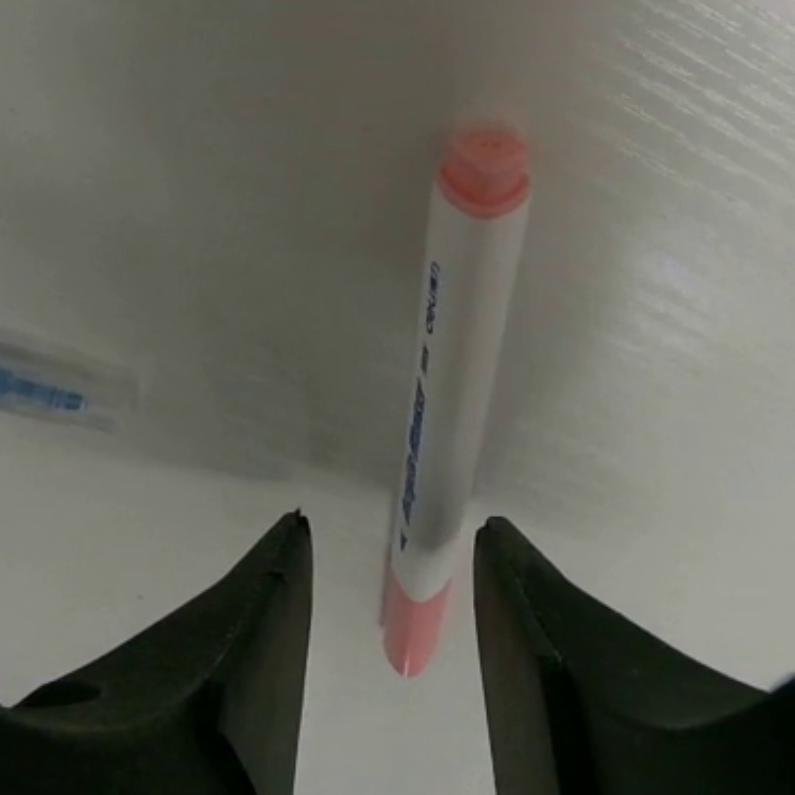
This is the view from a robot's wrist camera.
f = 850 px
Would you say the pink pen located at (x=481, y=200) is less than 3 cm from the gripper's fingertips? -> No.
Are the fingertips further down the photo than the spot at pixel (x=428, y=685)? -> No.
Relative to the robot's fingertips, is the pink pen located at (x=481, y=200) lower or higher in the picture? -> Higher.
